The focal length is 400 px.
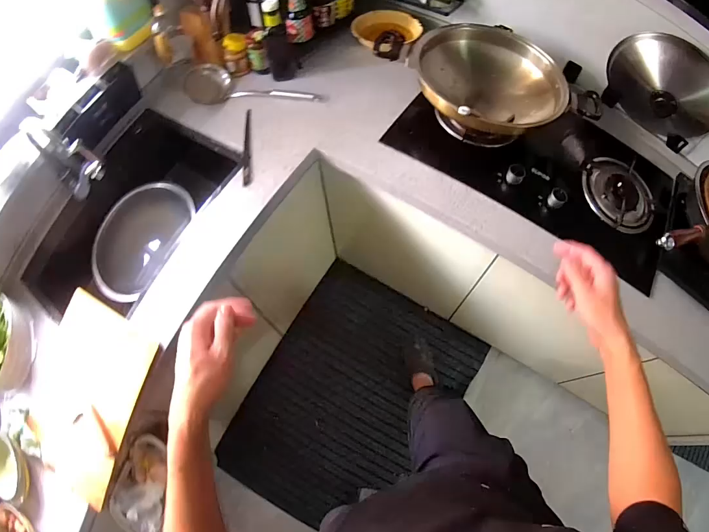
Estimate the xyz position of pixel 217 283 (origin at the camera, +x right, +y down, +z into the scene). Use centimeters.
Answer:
(-30.0, 3.2, 83.6)

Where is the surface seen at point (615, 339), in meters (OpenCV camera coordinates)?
(0.304, 0.080, 0.391)

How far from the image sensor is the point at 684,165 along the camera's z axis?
843 millimetres

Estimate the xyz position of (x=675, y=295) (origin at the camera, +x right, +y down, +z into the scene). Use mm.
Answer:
(757, 47, 725)

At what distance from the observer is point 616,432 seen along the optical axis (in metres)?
0.37

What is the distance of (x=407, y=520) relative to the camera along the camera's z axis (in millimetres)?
338

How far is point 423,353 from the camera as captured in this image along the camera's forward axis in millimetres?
1418

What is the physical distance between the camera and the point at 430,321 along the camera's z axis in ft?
4.85

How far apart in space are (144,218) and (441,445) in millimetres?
971

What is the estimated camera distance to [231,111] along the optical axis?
3.202 feet

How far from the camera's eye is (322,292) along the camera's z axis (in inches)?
60.52

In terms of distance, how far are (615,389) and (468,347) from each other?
1.10 metres

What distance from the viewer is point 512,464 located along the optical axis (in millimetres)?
524

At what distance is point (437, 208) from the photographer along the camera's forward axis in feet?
2.72
